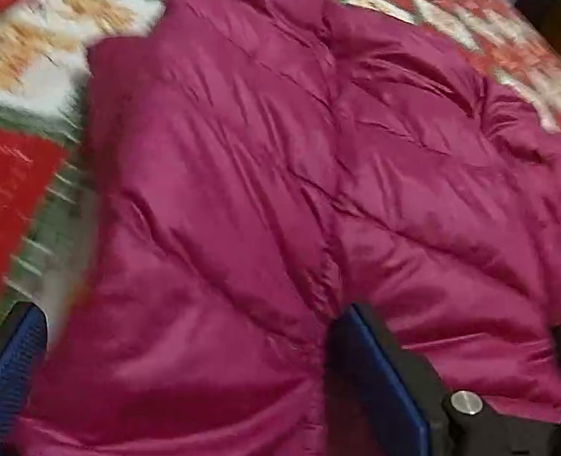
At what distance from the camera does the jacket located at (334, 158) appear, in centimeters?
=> 13.3
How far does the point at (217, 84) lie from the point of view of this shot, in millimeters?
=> 125
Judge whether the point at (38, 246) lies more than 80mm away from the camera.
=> Yes.
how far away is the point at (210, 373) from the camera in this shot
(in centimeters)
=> 9.3
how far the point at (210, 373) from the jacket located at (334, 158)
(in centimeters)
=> 7.2
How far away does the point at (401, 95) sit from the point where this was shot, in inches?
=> 6.7
